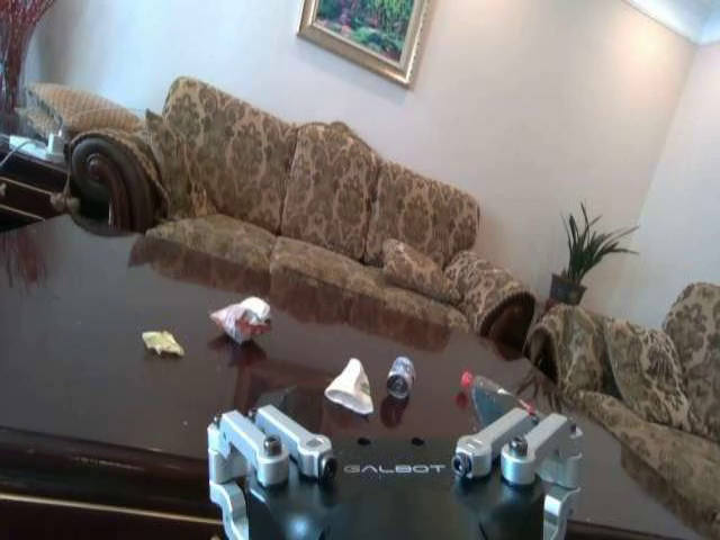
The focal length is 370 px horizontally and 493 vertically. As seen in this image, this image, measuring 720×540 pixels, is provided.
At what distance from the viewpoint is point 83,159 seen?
1507 mm

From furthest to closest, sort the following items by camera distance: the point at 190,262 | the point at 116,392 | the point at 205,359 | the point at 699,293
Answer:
the point at 699,293 > the point at 190,262 > the point at 205,359 > the point at 116,392

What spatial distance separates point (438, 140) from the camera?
2.74m

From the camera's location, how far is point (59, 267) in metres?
0.84

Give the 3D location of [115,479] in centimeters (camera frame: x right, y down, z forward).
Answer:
(-34.5, 21.1, 49.4)

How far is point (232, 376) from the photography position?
708 mm

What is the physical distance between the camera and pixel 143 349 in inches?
27.08

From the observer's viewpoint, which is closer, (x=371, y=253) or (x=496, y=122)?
(x=371, y=253)

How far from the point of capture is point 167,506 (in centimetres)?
51.2

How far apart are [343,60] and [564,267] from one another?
2.19 m

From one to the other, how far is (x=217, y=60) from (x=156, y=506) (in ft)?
7.74

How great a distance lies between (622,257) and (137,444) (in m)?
3.85

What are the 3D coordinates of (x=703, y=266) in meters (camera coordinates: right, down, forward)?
(2.514, -0.044, 2.735)

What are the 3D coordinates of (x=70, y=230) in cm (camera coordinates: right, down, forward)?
(-86.5, -9.6, 105.0)

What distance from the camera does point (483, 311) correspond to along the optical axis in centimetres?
197.6

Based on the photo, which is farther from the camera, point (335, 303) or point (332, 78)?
point (332, 78)

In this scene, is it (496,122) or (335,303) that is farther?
(496,122)

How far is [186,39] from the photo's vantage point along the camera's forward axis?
7.575ft

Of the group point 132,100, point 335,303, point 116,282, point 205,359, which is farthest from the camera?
point 132,100

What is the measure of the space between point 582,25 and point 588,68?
0.24 metres

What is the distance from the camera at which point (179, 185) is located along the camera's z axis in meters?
1.73

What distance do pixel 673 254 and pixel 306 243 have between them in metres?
2.93

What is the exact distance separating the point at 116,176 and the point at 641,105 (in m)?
3.68
